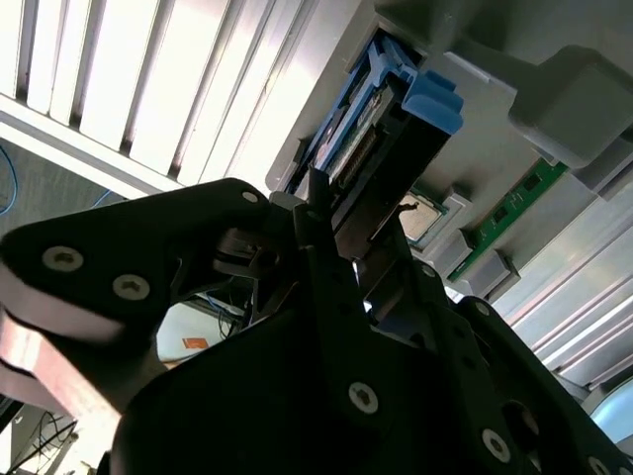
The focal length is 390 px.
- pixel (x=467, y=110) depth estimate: 251 millimeters
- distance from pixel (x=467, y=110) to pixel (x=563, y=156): 137 millimeters
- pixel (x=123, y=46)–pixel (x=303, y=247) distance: 240 millimeters
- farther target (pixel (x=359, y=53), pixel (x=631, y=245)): Pixel (x=631, y=245)
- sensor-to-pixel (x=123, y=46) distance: 258 millimeters
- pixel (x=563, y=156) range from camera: 127 millimeters
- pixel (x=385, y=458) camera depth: 62 millimeters
